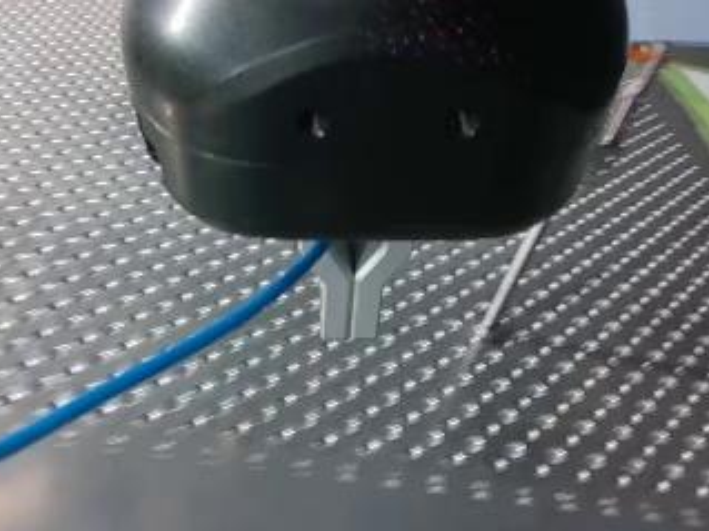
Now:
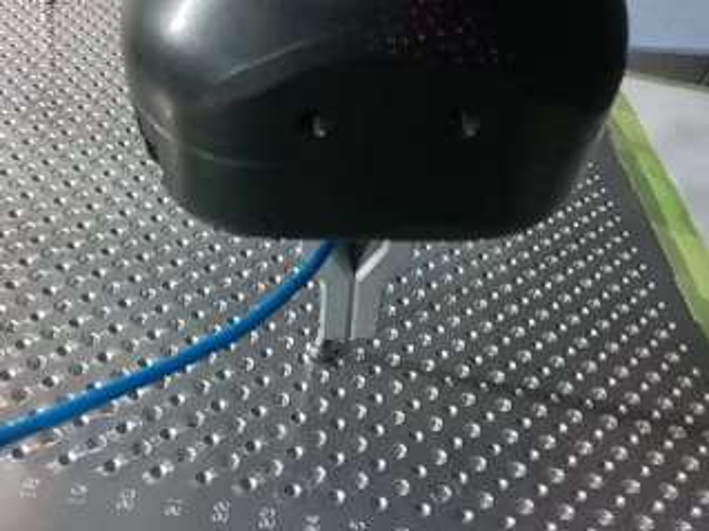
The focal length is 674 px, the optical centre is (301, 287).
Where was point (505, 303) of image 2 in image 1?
[645, 286]
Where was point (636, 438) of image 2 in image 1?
out of view
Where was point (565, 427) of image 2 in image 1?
out of view
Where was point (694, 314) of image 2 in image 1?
out of view
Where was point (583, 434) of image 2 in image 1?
out of view
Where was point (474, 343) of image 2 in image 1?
[627, 324]
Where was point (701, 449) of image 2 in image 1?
out of view
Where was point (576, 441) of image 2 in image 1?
out of view
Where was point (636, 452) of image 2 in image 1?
out of view
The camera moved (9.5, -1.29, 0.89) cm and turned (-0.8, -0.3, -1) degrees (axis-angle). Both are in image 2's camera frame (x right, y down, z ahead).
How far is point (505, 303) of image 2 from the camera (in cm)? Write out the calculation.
In image 1: (645, 286)
Lens distortion: small
Without the rotation = (645, 286) rotated by (0.8, 0.3, 1) degrees = (650, 283)
Shift in x = 650 - 505 = 145 px
Pixels from centre = 650 - 301 = 349 px
Depth = (focal length × move right - pixels from centre × move ahead) / shift = (674 × 9.5 - 349 × 0.89) / 145 = (6403 - 310.61) / 145 = 6092.39 / 145 = 42.0 cm
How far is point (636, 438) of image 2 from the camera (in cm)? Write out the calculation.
In image 1: out of view, so can't triangulate
Estimated depth ≈ 36.4 cm
